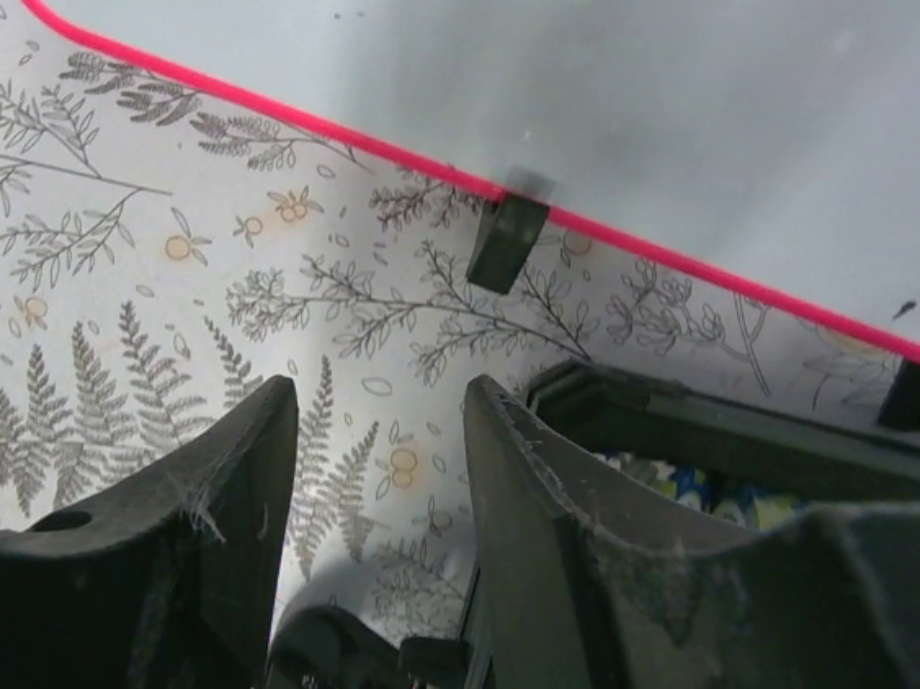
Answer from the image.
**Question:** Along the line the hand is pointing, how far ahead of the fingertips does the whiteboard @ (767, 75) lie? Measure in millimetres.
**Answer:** 73 millimetres.

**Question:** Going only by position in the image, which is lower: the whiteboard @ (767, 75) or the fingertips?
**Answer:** The fingertips.

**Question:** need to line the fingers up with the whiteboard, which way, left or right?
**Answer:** Right.

